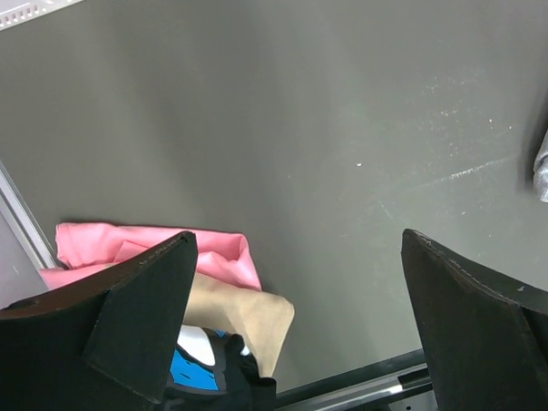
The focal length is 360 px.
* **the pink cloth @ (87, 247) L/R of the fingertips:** Left
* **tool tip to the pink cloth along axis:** 3.7 inches
